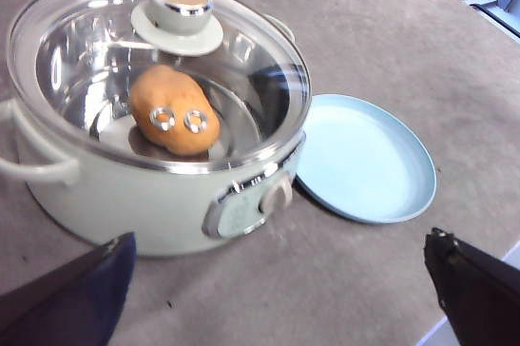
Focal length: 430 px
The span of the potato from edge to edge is 6.6 centimeters.
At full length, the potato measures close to 9.5 centimeters.
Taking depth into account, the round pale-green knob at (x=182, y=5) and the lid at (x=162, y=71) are 9.5 centimeters apart.
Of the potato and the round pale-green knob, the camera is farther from the potato.
